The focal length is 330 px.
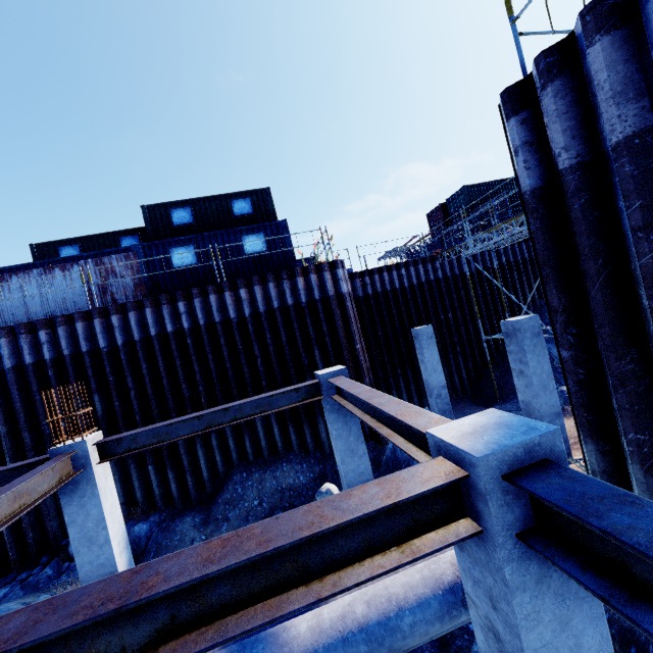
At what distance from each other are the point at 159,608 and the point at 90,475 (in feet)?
17.7

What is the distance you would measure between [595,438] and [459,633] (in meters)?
4.08

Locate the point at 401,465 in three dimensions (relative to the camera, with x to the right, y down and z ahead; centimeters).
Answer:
(221, 410, 961)

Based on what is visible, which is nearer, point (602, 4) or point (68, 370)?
point (602, 4)

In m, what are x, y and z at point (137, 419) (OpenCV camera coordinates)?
(-5.94, 2.93, 10.25)

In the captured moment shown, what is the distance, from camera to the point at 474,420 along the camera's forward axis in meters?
2.45

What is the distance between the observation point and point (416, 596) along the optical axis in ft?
13.1

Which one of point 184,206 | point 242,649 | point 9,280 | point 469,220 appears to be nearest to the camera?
point 242,649

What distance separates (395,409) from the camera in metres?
3.69

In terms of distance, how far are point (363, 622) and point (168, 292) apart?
12311 millimetres

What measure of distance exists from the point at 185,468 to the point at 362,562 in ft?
33.5

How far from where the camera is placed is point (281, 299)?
11.5 meters

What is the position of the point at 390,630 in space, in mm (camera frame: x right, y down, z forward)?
(743, 3535, 3803)

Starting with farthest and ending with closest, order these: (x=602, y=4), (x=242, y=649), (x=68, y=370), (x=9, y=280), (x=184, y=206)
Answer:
(x=184, y=206) → (x=9, y=280) → (x=68, y=370) → (x=242, y=649) → (x=602, y=4)

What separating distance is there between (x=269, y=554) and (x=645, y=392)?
12.8 ft

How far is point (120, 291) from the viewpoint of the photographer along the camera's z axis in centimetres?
1257

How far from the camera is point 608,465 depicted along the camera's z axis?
12.6 ft

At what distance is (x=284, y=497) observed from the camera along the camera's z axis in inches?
397

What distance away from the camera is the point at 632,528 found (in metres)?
1.35

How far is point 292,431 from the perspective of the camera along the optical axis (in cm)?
1122

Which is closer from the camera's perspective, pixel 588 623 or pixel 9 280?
pixel 588 623

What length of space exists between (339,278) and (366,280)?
15.5 ft

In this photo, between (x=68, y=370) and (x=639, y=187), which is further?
(x=68, y=370)
